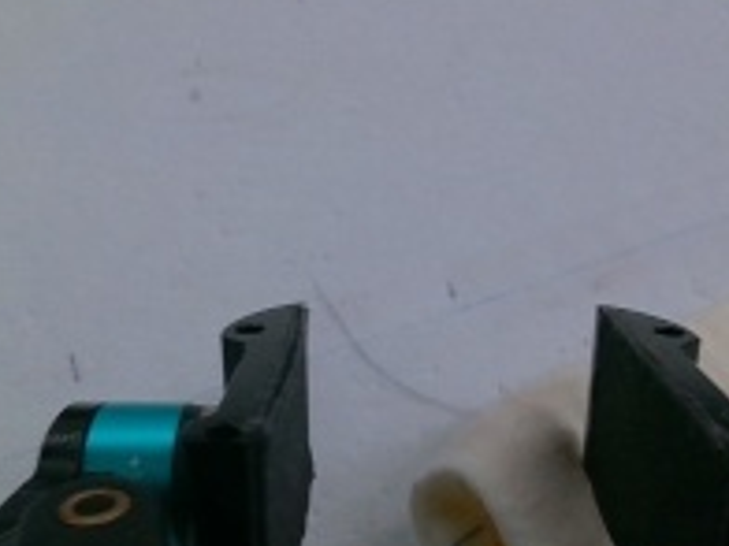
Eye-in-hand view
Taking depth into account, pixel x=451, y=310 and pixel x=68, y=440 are 8.1 centimetres apart.
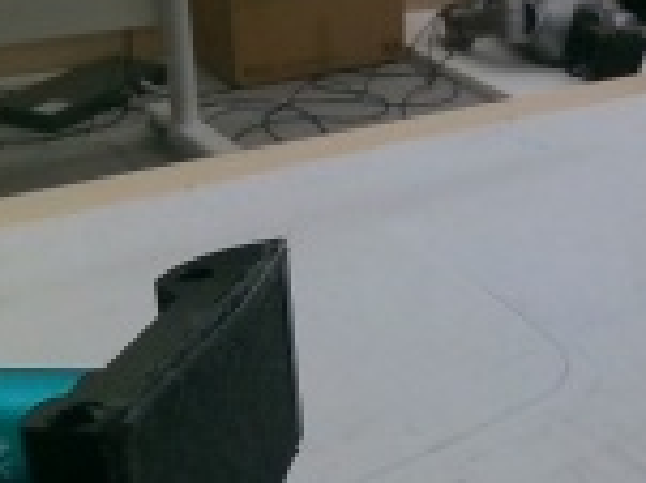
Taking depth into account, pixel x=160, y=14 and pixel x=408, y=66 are 89.8 centimetres apart.
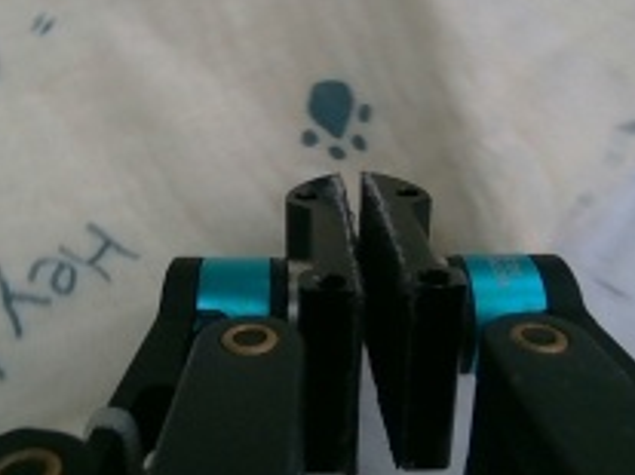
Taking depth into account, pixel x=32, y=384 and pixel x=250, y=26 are 8.3 centimetres apart.
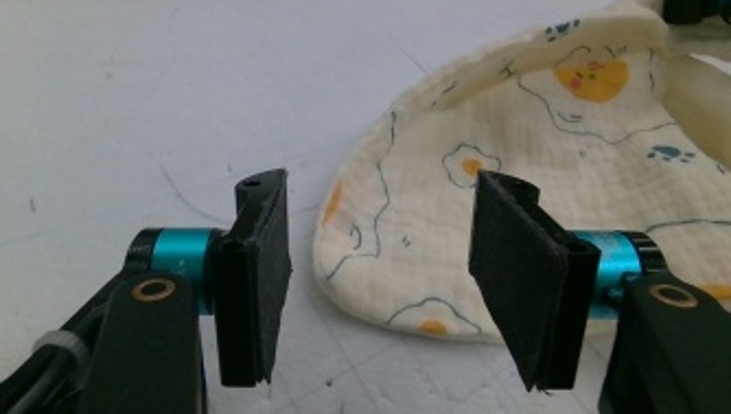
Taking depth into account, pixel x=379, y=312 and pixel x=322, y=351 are 2.2 centimetres apart.
